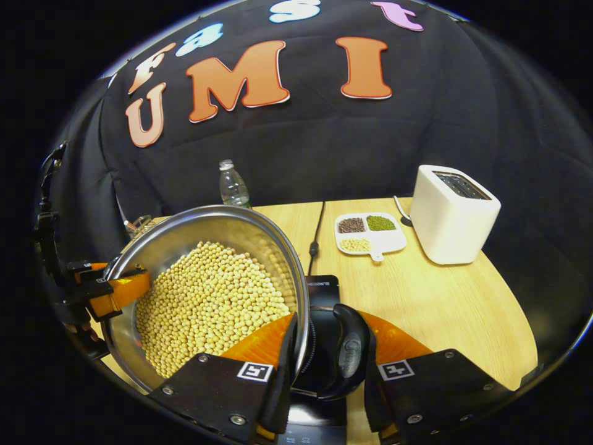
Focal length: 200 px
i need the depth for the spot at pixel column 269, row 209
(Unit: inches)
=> Close to 24.8 in.
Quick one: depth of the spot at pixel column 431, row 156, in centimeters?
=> The depth is 52.3 cm.
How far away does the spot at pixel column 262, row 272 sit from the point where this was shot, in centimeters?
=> Depth: 21.3 cm.
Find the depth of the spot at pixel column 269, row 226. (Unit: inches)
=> Close to 7.1 in.
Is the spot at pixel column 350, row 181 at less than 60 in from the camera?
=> yes
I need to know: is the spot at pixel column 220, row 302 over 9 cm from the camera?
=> yes
